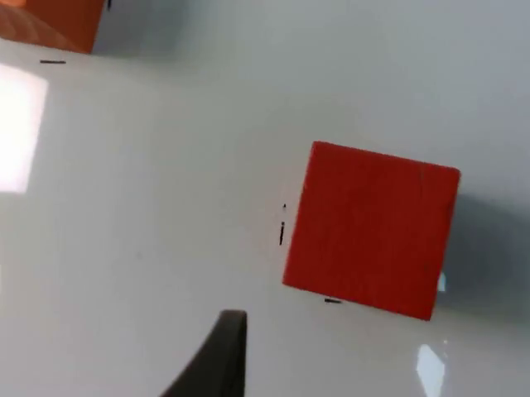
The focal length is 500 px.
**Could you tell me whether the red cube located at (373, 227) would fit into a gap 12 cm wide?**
Yes.

